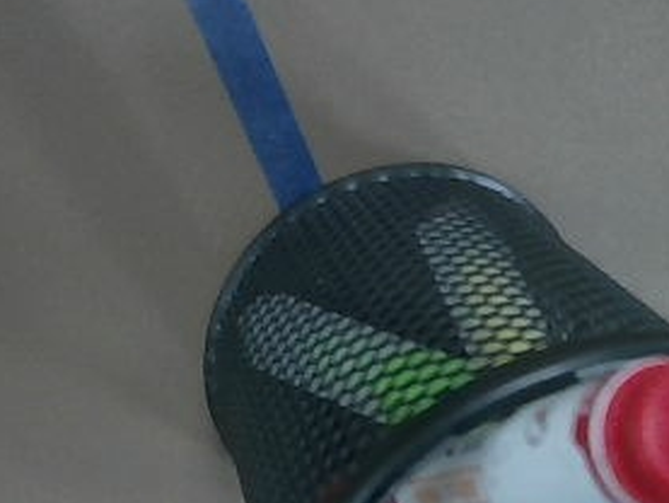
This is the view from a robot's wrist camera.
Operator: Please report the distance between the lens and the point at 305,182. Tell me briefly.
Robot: I'd estimate 217 mm.
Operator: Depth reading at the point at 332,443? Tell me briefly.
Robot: Approximately 151 mm.
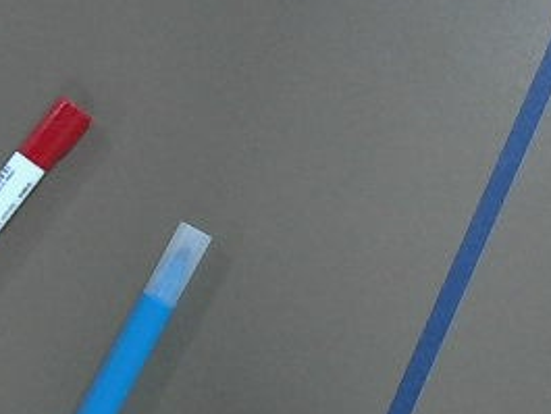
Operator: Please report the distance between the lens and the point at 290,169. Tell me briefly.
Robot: I'd estimate 433 mm.
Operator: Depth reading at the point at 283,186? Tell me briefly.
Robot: Approximately 433 mm.
